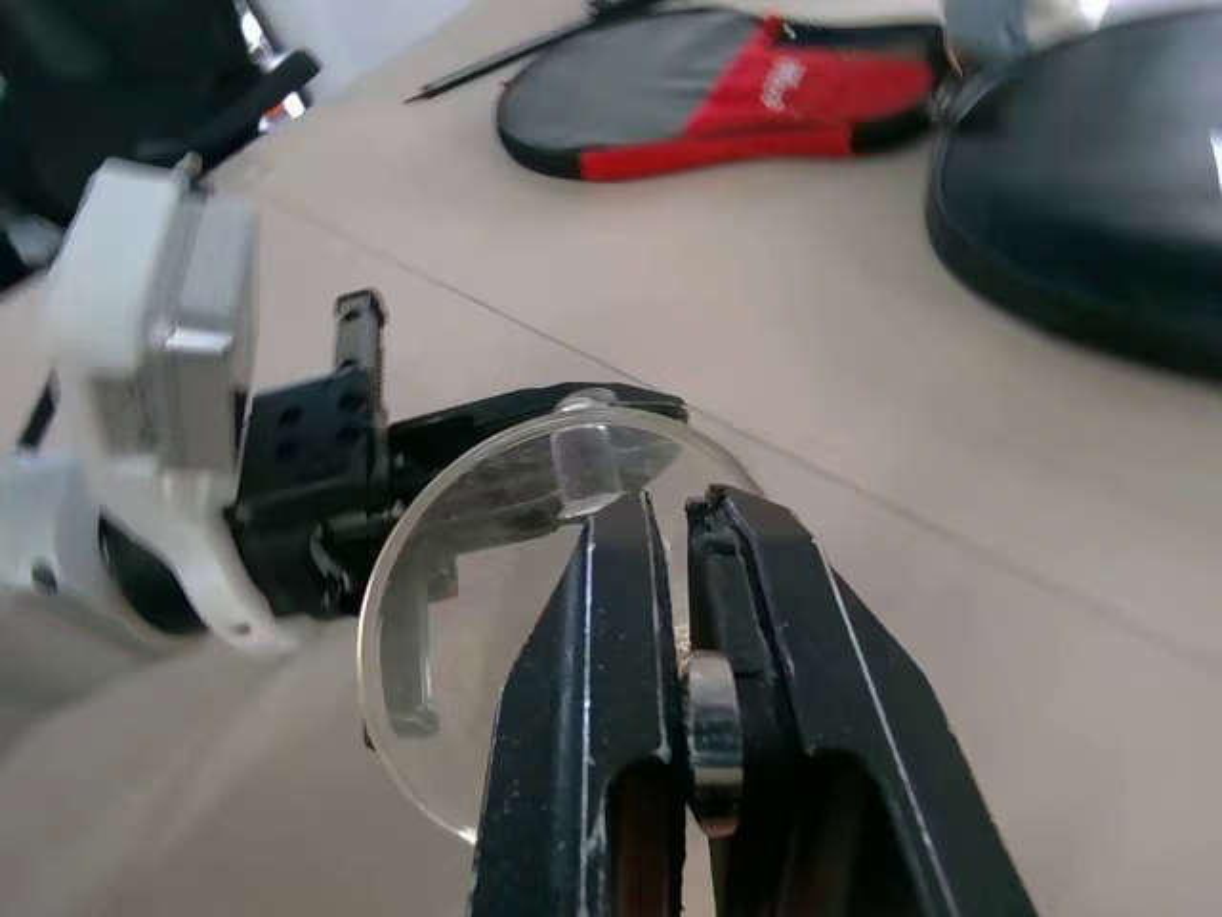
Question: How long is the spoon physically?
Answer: 1.5 cm

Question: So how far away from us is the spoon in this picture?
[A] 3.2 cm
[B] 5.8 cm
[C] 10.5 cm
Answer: [B] 5.8 cm

